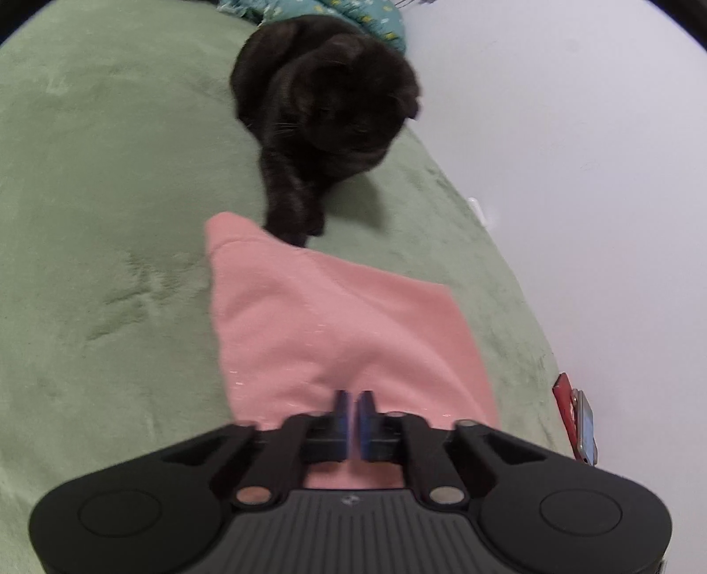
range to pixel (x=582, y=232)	55.6 centimeters
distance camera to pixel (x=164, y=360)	13.4 centimeters
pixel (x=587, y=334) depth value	55.0 centimeters
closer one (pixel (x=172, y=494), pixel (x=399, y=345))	Pixel (x=172, y=494)
